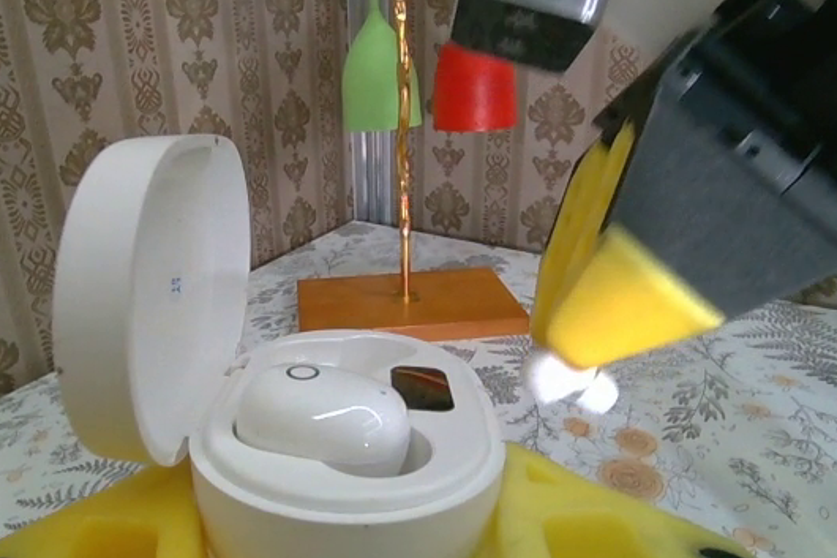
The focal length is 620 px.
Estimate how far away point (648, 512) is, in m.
0.068
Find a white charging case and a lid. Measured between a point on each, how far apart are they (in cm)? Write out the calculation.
White charging case: at (330, 544), depth ≈ 6.1 cm
Lid: at (163, 365), depth ≈ 7.5 cm
Gap across the image ≈ 2.6 cm
Depth gap = 7.5 − 6.1 = 1.4 cm
Straight-line distance = √(gap across the image² + depth gap²) = √(2.6² + 1.4²) = 3.0 cm
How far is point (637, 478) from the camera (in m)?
0.391
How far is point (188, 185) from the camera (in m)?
0.086
